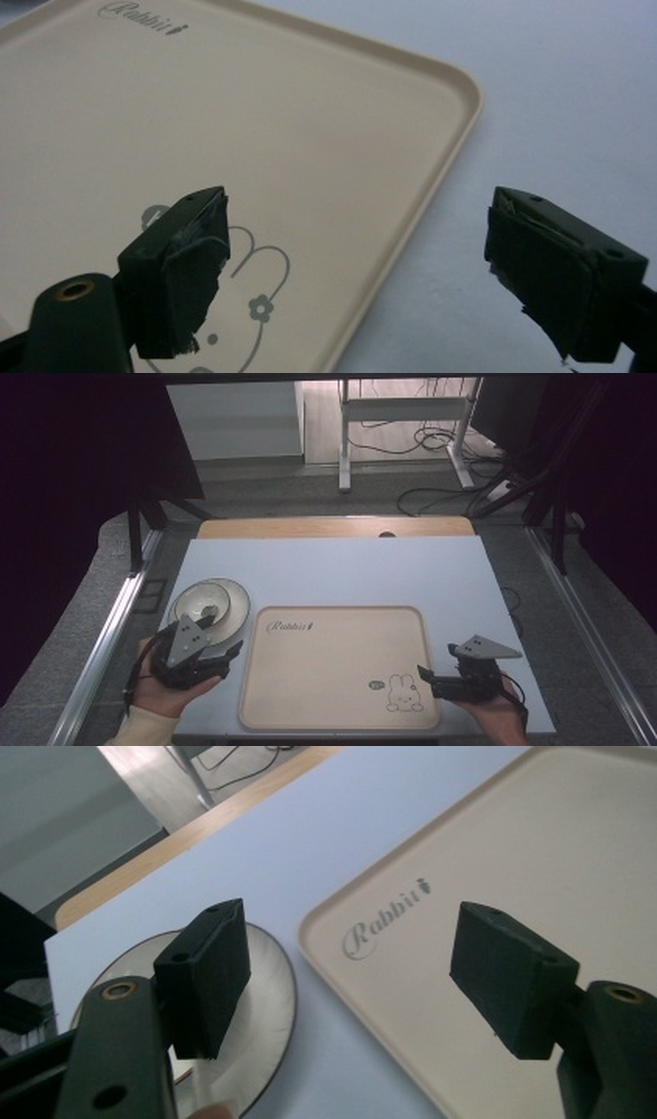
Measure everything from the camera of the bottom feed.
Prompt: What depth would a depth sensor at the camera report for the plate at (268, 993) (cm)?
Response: 27.2

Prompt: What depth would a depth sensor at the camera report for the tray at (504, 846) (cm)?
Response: 30.9

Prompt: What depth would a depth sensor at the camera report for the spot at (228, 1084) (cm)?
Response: 23.4

